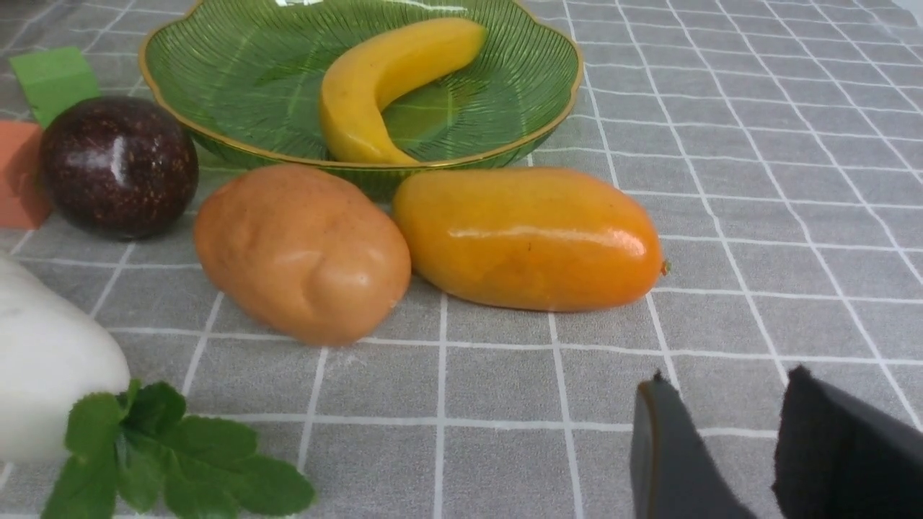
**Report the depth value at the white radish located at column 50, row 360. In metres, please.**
About 0.197 m.

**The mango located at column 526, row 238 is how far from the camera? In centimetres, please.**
It's about 26.5 cm away.

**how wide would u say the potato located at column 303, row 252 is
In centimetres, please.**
Something like 8.4 cm.

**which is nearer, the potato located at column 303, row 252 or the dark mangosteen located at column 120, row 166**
The potato is nearer the lens.

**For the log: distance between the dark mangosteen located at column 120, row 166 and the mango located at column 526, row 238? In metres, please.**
The distance is about 0.175 m.

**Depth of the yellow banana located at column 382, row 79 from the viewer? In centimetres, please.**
Maybe 38.1 cm.

